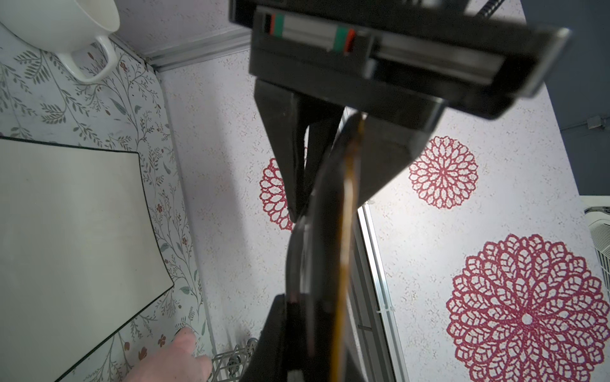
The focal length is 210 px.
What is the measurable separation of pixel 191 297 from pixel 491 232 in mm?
716

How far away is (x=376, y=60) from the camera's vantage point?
67 millimetres

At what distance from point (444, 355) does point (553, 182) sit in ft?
1.570

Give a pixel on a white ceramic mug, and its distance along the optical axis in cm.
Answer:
(66, 29), 25.1 cm

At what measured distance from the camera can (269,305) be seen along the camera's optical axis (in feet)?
1.788

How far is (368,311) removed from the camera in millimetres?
416

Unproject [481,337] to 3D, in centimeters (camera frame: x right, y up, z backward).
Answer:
(43.5, -34.5, -51.7)

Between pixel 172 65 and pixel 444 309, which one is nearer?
pixel 444 309

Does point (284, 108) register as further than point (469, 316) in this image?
No

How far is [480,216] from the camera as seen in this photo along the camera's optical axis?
0.529 m

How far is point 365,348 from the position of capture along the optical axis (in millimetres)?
433

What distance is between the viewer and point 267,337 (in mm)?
65

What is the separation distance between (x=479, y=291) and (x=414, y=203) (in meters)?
0.252

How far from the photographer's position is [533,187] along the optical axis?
0.525 m

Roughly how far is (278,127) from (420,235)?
0.551 metres

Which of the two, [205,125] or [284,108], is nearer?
[284,108]

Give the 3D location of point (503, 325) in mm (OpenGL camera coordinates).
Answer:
(486, -316, -516)

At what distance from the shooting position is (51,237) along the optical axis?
0.210m
